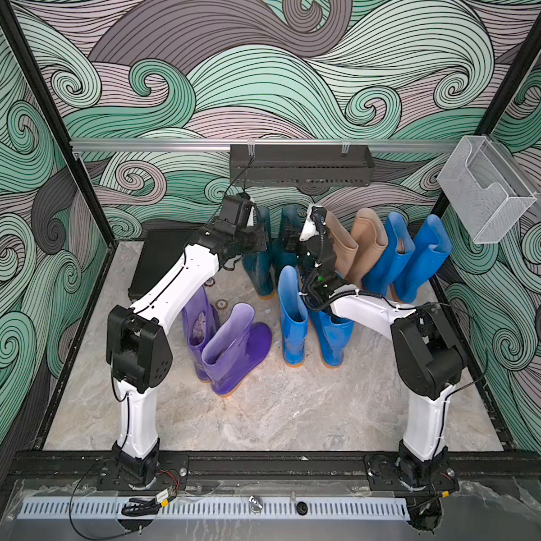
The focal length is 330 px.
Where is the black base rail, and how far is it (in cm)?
(174, 468), 75.1 cm
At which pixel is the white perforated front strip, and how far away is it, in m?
(166, 509), 0.712 m
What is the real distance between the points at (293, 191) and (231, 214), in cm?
54.5
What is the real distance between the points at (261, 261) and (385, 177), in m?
0.524
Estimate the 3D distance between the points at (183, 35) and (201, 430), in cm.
95.6
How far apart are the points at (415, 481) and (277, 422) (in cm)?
31.4
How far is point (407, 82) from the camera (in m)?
0.858
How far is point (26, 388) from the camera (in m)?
0.826
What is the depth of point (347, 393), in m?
0.873
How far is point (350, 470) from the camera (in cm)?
76.5
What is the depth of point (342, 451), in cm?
78.4
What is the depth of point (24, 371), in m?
0.821
